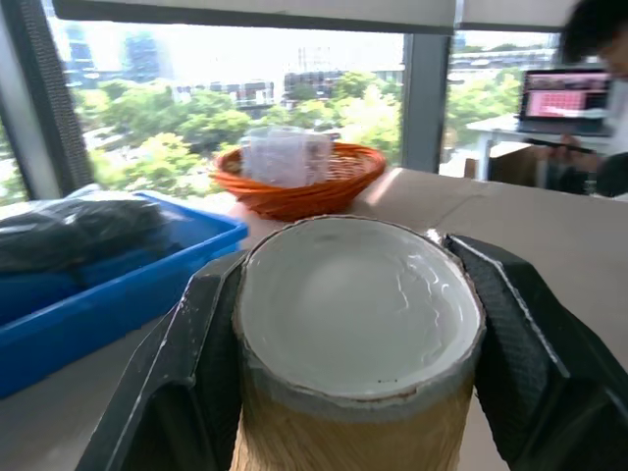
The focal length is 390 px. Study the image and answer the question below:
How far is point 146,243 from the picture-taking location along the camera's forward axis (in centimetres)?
36.5

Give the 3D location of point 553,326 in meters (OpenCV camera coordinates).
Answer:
(0.039, 0.015, 0.061)

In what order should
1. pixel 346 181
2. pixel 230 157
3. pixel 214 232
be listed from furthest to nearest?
pixel 230 157 > pixel 346 181 > pixel 214 232

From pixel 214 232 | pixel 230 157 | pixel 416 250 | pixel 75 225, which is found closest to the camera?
pixel 416 250

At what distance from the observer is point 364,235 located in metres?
0.091

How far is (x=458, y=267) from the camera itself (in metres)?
0.080

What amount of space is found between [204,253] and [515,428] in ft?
1.087

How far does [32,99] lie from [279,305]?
787 millimetres

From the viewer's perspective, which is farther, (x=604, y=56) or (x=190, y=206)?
(x=604, y=56)

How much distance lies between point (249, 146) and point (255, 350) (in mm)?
559

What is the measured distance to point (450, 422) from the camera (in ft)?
0.227

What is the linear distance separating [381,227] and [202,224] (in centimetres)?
36.8

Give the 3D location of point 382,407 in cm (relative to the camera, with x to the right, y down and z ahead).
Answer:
(1.1, 2.8, 6.1)

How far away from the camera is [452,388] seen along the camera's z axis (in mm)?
65

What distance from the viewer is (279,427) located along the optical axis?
0.223 feet

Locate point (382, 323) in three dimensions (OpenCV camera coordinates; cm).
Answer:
(1.3, 1.7, 7.4)

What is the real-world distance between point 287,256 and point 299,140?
522mm

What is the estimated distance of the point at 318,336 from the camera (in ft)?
0.236

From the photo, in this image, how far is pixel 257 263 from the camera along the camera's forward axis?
0.269 feet

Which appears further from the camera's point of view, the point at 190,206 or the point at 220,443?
the point at 190,206

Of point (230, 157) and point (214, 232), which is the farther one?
point (230, 157)

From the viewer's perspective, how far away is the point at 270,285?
7.9 cm

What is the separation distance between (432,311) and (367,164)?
0.628 metres
